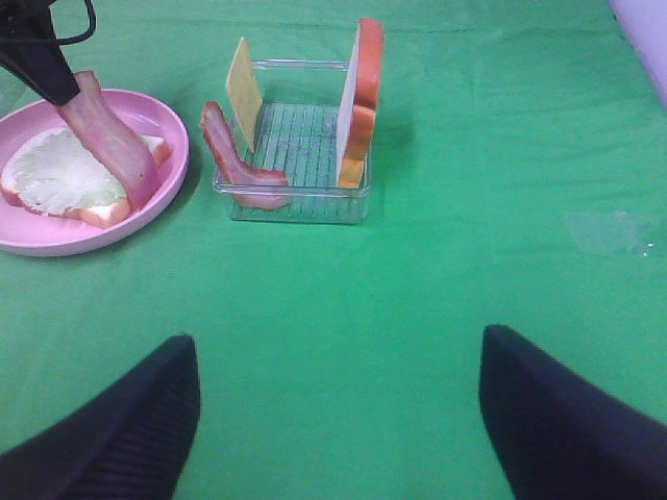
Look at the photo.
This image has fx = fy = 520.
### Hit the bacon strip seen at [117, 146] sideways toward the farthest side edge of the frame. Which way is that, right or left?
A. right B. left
A

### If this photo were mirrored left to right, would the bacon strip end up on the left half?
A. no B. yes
A

